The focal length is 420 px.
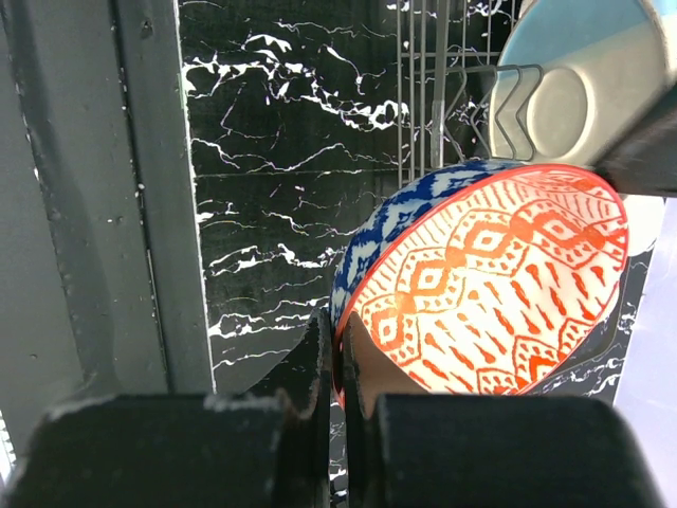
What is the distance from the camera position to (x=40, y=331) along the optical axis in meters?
0.312

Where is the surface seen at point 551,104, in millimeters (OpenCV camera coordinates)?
(171, -126, 337)

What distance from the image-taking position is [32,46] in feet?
0.854

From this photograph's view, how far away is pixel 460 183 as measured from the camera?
118mm

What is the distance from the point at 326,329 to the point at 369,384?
43 mm

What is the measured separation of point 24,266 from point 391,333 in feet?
0.911

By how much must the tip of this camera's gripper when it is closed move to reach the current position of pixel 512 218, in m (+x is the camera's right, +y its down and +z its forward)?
(0.069, -0.035, 0.014)

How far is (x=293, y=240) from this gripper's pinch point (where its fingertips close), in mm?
242

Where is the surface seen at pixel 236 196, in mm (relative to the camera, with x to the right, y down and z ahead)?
(-90, -53, 350)

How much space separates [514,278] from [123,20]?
11.86 inches

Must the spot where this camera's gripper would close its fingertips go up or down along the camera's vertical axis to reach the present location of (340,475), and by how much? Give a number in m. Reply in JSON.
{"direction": "down", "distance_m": 0.243}

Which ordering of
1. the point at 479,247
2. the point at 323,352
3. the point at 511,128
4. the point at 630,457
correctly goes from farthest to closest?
the point at 511,128, the point at 479,247, the point at 323,352, the point at 630,457

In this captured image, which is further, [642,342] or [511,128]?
[642,342]

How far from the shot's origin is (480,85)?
1.394 ft

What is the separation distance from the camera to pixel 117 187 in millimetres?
306

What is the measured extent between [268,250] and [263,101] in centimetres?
12.7

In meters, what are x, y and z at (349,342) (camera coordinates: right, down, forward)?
(0.002, 0.022, 0.107)

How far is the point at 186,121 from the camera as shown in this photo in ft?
1.037

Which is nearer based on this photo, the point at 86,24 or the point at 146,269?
the point at 86,24

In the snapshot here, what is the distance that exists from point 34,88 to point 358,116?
0.793ft

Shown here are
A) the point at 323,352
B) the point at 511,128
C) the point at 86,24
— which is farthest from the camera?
the point at 511,128

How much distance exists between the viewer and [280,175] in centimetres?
36.1

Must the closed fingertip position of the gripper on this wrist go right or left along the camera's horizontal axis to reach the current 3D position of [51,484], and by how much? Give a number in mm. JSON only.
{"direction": "left", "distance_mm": 19}

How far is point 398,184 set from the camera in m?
0.416

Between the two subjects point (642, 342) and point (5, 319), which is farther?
point (642, 342)

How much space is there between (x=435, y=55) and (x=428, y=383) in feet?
1.271

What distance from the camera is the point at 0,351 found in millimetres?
304
